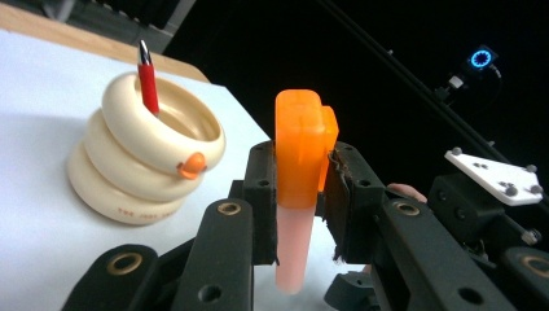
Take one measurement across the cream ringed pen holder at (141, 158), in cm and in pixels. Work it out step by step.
Actual span ~ 12.7 cm
Edges: (112, 218), (182, 88)
Span in pixels = sqrt((182 - 112)**2 + (218 - 88)**2) = 148 px
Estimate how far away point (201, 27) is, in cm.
134.3
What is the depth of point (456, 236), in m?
0.197
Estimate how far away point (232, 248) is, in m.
0.057
